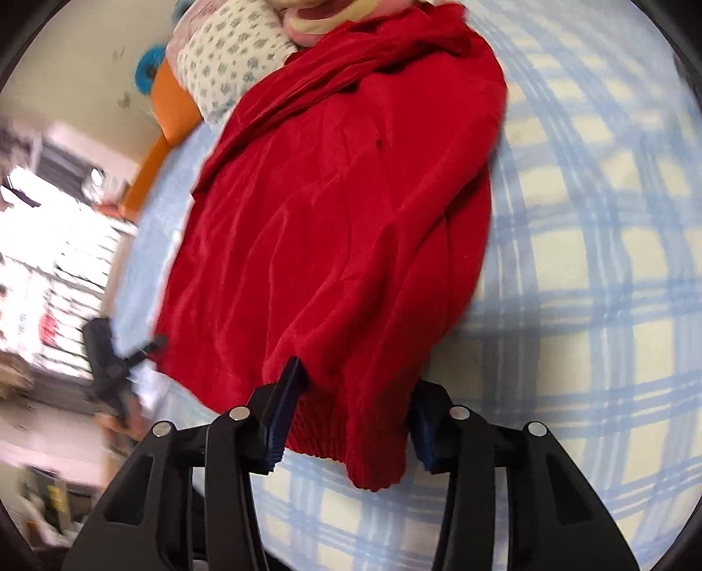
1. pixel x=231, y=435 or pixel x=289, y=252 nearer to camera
pixel x=231, y=435
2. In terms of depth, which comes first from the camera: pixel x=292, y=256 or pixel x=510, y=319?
pixel x=510, y=319
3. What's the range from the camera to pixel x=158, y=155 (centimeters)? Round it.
~92 cm
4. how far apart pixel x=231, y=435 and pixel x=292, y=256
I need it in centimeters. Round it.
~12 cm
